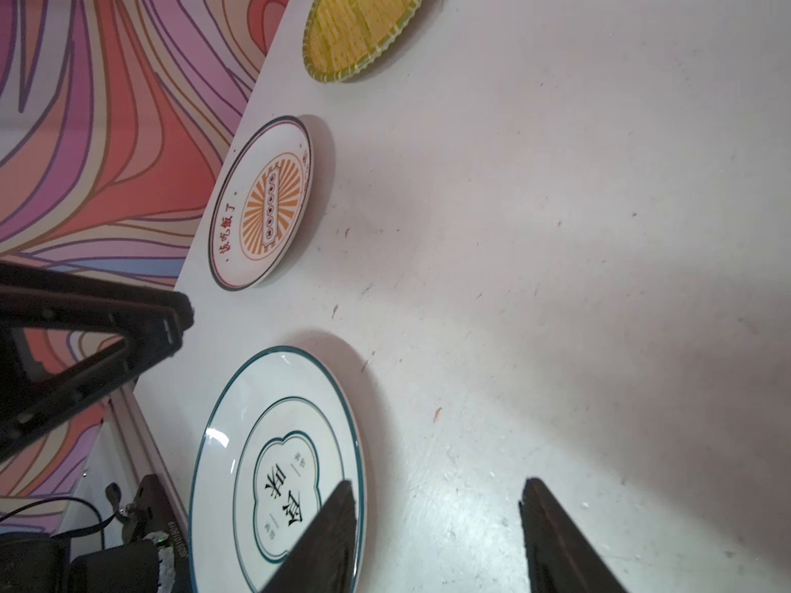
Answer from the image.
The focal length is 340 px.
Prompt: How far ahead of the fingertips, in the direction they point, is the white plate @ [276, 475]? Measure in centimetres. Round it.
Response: about 12 cm

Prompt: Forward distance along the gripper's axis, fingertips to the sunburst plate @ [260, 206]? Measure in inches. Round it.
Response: about 12 in

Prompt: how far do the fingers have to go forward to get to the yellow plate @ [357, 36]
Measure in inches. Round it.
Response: about 13 in

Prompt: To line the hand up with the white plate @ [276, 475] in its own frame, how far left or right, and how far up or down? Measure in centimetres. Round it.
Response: left by 13 cm and down by 14 cm

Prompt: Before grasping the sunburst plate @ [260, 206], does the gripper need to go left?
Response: yep

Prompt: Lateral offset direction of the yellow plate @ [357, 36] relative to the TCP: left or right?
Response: left

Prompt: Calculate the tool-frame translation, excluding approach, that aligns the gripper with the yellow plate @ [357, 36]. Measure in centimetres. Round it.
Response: left by 8 cm and up by 16 cm

